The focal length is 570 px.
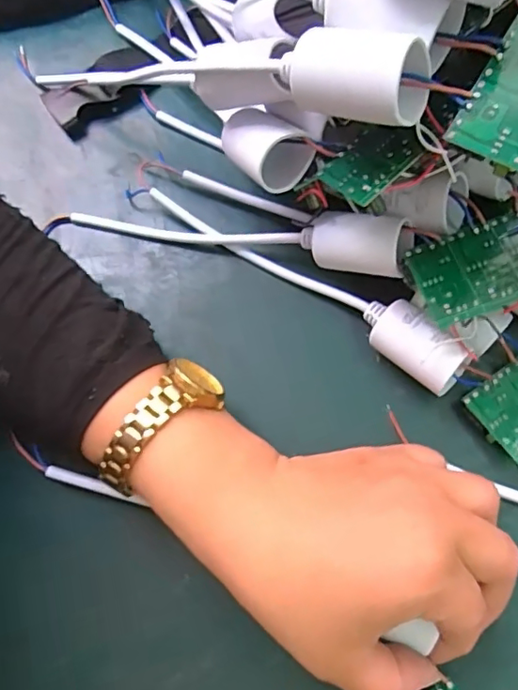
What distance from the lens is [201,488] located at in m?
0.215

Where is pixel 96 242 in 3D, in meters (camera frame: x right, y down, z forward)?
(-0.089, -0.057, 0.313)

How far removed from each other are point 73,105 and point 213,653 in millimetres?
295

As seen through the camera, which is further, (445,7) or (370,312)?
(370,312)

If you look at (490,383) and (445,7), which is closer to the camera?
(445,7)

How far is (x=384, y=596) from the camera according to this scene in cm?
19.2

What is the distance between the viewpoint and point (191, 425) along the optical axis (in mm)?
226

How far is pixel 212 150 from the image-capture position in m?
0.321

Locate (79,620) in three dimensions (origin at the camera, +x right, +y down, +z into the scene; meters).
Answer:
(-0.079, 0.122, 0.259)

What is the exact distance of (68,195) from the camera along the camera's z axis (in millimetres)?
321

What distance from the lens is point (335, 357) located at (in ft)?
0.928

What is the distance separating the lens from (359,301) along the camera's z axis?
279 millimetres

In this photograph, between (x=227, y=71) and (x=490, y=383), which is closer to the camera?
(x=227, y=71)

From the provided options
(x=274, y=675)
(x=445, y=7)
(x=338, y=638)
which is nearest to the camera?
(x=445, y=7)

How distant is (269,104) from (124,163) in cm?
11.4

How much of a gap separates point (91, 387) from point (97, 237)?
0.391ft

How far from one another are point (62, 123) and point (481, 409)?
0.278m

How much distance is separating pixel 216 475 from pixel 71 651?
0.114m

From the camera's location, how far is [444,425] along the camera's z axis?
0.898 ft

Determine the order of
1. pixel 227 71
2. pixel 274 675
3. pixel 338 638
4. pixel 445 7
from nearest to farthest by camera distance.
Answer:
pixel 445 7
pixel 338 638
pixel 227 71
pixel 274 675

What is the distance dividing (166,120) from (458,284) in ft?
0.652

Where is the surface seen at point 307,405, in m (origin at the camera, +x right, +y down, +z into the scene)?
(0.024, 0.029, 0.280)

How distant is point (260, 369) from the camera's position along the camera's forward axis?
0.287m
